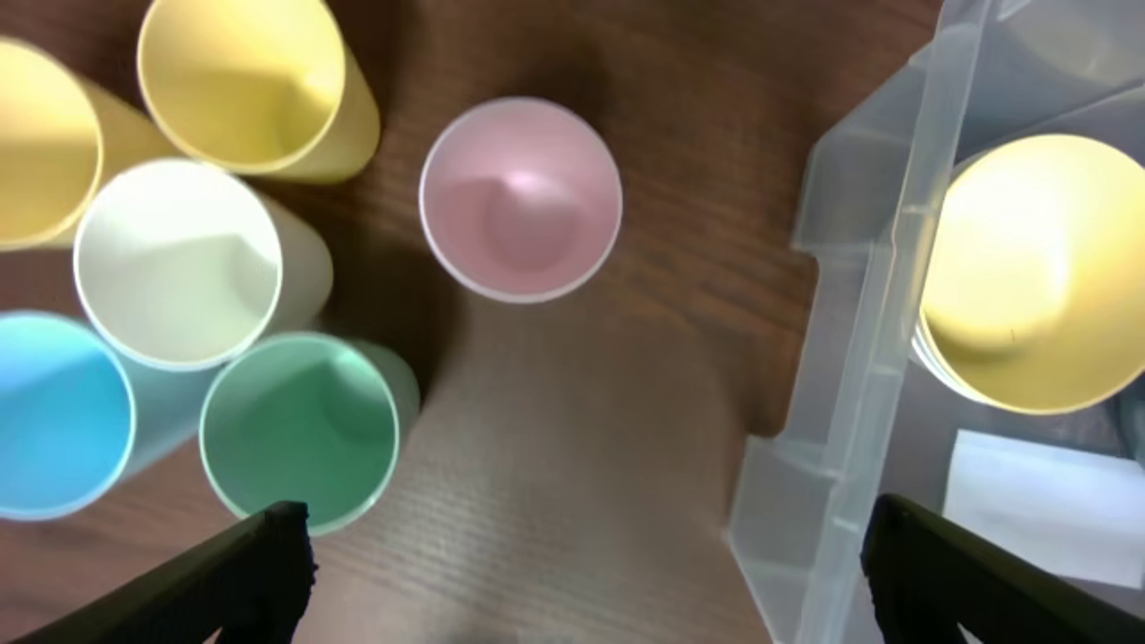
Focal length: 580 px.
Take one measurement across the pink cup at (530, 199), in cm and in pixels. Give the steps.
Real size ≈ 7.8 cm
Opposite edges: (421, 199), (621, 199)
Size in the image = 621 − 421 = 200 px
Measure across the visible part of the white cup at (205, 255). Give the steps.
Real size ≈ 8.4 cm
Opposite edges: (140, 361), (248, 188)
Size in the image = √((248 − 140)² + (361 − 188)²) = 204 px
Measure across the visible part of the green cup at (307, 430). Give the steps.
Real size ≈ 8.5 cm
Opposite edges: (204, 405), (397, 453)
Size in the image = √((397 − 204)² + (453 − 405)²) = 199 px
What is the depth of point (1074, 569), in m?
0.322
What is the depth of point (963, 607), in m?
0.066
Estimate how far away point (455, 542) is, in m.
0.312
